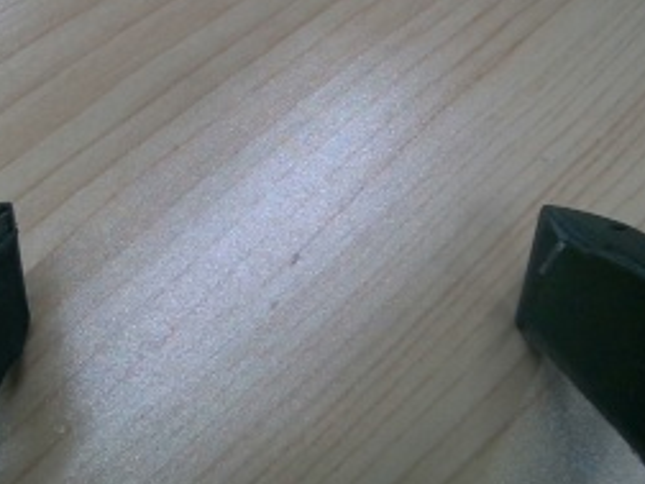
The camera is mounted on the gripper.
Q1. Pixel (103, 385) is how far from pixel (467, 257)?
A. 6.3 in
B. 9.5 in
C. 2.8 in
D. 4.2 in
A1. C. 2.8 in

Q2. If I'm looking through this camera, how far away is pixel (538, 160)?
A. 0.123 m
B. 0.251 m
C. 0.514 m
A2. A. 0.123 m

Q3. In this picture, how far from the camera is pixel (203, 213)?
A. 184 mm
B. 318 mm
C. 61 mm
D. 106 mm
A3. D. 106 mm

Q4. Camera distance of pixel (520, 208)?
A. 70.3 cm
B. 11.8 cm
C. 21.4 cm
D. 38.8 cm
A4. B. 11.8 cm

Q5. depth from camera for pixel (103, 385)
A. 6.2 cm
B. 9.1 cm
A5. B. 9.1 cm

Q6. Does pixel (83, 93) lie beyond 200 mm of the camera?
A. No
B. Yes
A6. A. No

